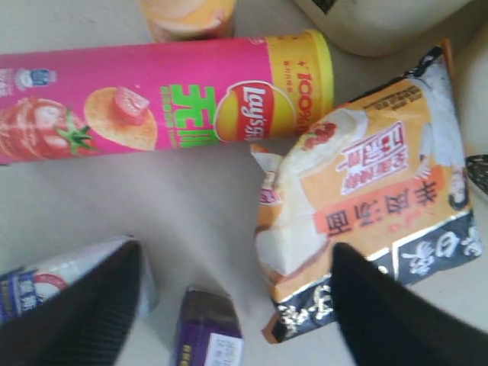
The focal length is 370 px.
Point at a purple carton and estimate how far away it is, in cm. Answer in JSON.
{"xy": [209, 341], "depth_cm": 18.5}
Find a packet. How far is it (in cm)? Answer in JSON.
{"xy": [374, 178], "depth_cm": 21.7}
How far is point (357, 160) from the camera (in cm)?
21.1
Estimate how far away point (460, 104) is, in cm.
23.8
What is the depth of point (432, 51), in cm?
23.3
